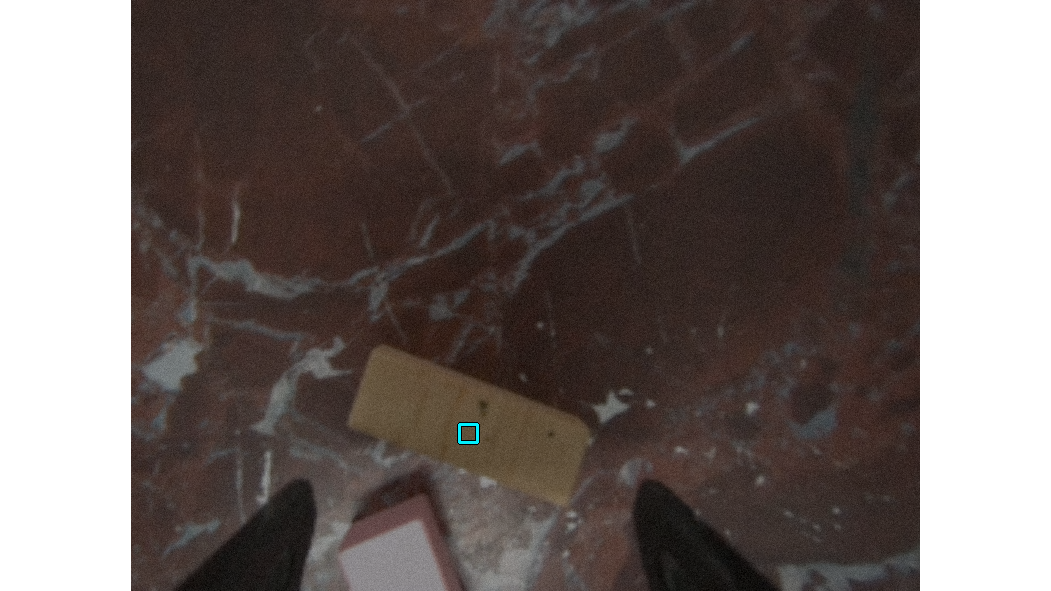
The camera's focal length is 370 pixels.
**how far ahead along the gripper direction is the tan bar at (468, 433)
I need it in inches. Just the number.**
1.0

